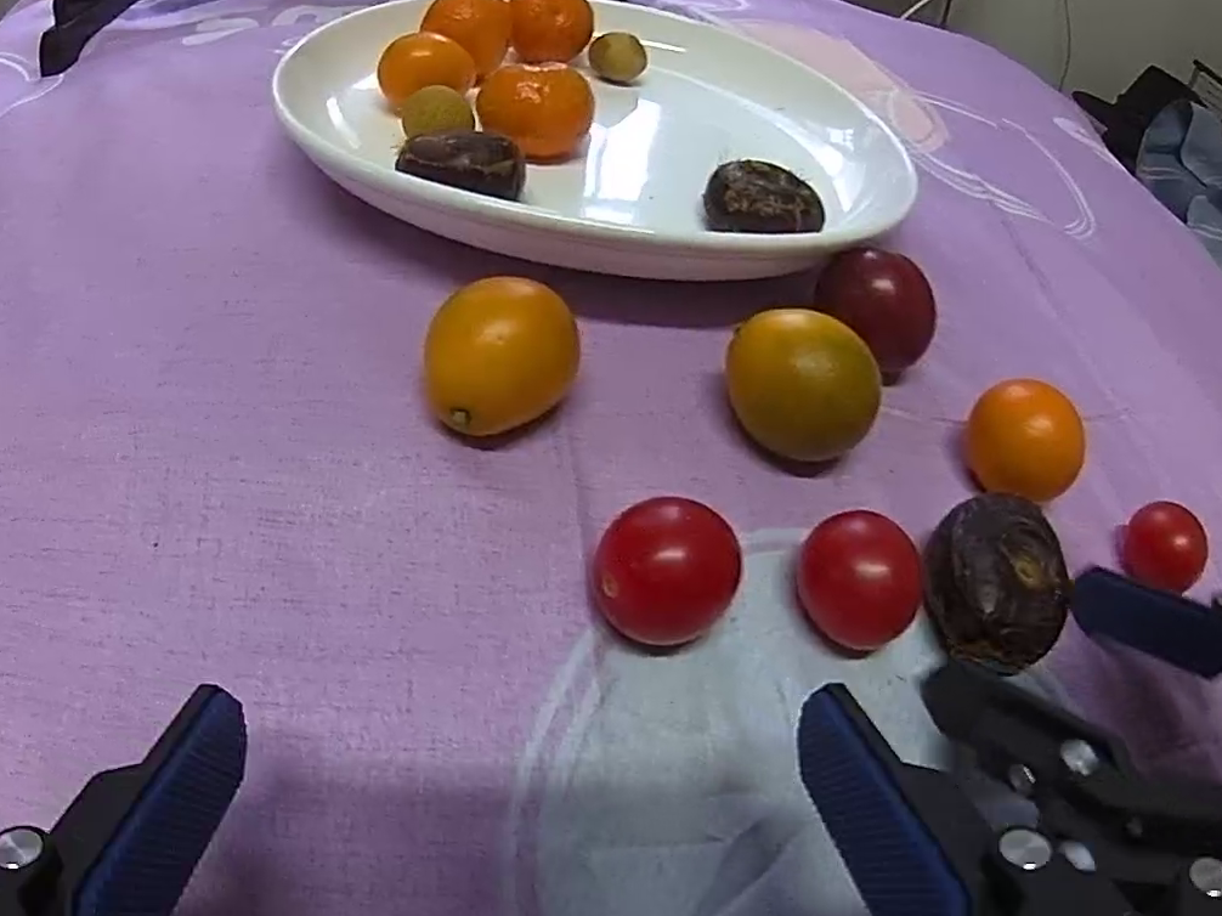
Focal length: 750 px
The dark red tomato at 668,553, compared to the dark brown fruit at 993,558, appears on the left side in the image.
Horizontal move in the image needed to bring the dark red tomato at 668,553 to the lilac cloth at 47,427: left.
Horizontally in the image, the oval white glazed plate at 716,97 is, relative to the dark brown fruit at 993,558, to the left.
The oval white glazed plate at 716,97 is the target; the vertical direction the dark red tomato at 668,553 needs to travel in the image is up.
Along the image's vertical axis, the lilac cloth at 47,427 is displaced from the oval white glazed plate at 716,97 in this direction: down.
